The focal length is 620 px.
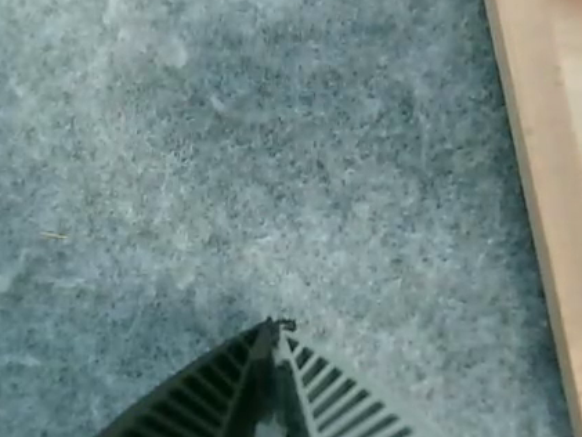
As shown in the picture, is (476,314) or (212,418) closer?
(212,418)

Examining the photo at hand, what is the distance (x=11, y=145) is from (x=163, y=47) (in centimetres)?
4.3

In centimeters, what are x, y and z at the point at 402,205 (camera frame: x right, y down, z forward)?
(2.4, -0.3, 13.4)

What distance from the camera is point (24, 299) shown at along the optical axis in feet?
0.470

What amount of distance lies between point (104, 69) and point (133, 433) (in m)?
0.090

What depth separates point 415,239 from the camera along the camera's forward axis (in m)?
0.133

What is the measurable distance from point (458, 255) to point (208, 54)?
0.072 metres

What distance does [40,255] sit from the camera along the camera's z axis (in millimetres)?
144

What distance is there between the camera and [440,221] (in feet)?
0.436

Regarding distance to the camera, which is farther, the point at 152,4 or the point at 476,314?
the point at 152,4

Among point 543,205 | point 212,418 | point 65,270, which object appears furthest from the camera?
point 65,270

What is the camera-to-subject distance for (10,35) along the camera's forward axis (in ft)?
0.504

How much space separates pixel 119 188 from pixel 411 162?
66mm

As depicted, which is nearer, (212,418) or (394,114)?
(212,418)

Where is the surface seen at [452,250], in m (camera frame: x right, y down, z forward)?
(0.034, 0.007, 0.132)

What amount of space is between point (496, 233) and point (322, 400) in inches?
2.23

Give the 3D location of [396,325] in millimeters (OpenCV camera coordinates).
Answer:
(22, 23, 131)

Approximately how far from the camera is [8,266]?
0.476ft

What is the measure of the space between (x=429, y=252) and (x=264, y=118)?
47 millimetres

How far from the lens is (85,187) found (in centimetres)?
14.5

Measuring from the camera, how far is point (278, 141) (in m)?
0.140

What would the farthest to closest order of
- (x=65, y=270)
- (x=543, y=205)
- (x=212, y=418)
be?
1. (x=65, y=270)
2. (x=543, y=205)
3. (x=212, y=418)

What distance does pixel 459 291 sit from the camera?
13.0 cm
